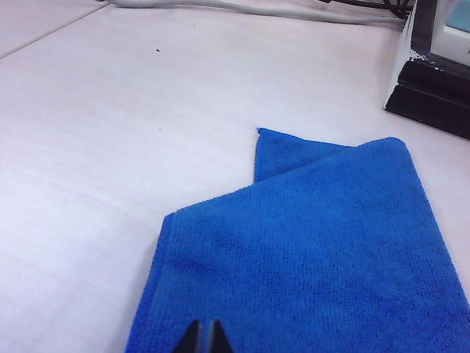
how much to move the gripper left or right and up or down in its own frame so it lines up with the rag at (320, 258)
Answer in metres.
0.051 m right / 0.052 m down
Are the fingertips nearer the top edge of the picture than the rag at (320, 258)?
No
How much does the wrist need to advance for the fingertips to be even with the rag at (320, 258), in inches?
Roughly 3.2 in
